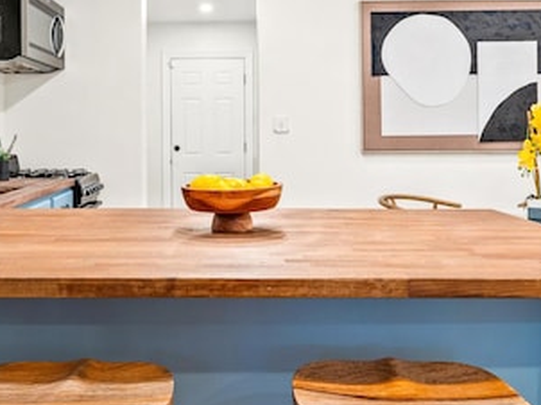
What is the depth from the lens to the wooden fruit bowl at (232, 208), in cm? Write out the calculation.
Edges: (182, 198), (281, 195)
Real span across the view ≈ 24.5 cm
Span in pixels = √((281 − 182)² + (198 − 195)²) = 99 px
Focal length ≈ 640 px
Distance from the camera = focal length × real span ÷ span in pixels = 640 × 24.5 ÷ 99 = 158.4 cm
